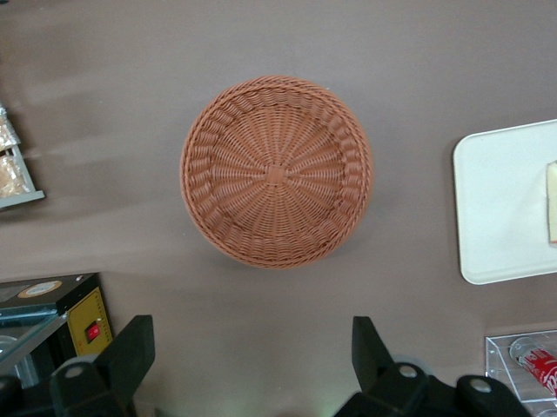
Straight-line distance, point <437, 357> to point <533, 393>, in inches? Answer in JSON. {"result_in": 8.0}
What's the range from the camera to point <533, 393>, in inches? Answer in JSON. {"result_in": 25.5}
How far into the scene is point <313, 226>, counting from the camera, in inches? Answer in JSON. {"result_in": 22.3}
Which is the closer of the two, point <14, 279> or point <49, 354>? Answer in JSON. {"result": "point <49, 354>"}
